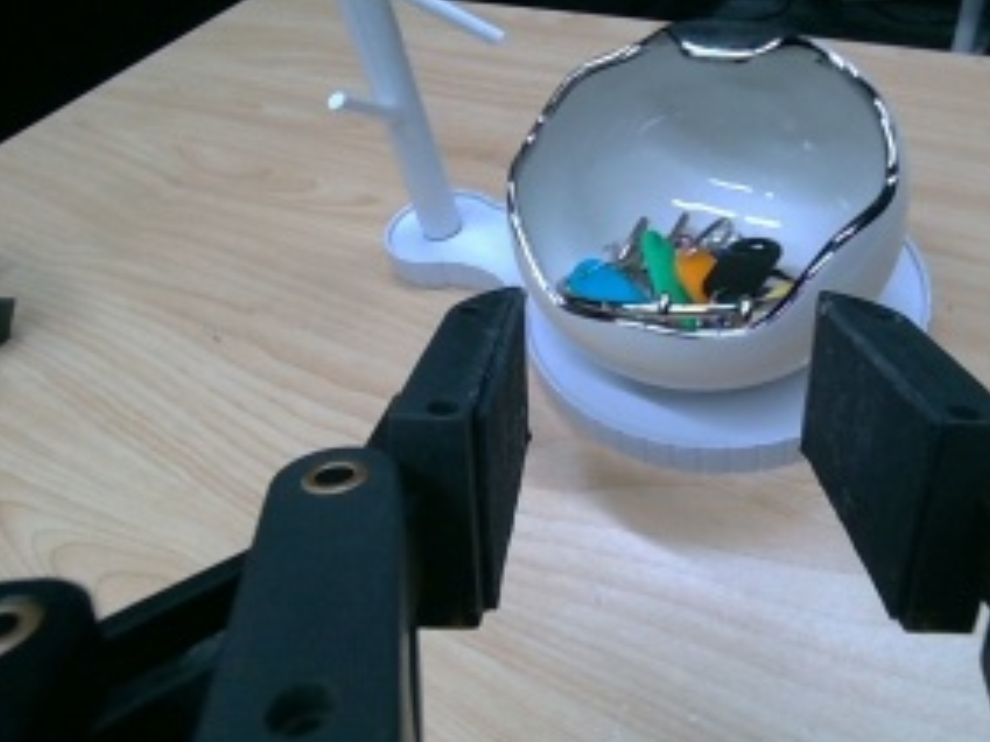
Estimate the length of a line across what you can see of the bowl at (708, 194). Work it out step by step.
Actual size ≈ 12.4 cm
Edge pixels: (678, 27), (738, 386)
Apparent size = √((738 - 678)² + (386 - 27)²) = 364 px
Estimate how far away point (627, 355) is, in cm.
24.3
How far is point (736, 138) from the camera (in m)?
0.300
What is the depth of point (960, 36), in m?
1.511
